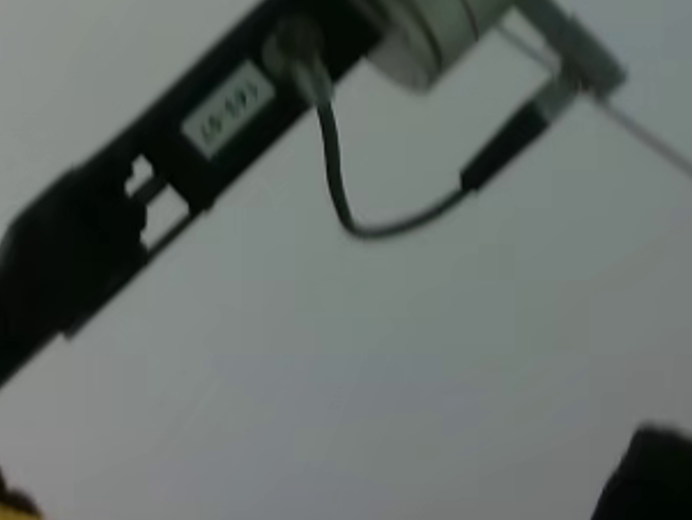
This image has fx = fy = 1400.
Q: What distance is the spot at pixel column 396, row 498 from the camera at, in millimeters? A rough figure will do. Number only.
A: 568
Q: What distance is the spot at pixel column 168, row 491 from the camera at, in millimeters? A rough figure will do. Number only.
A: 564
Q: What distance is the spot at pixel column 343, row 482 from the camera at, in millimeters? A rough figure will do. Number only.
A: 569
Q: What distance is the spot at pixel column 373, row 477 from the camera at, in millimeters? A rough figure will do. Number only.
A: 571
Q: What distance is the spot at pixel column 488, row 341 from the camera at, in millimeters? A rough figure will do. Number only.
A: 599
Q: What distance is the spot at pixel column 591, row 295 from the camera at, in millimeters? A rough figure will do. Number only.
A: 612
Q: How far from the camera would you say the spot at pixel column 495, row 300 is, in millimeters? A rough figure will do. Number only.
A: 608
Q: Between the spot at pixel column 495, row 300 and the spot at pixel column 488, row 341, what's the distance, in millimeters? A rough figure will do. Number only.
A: 20
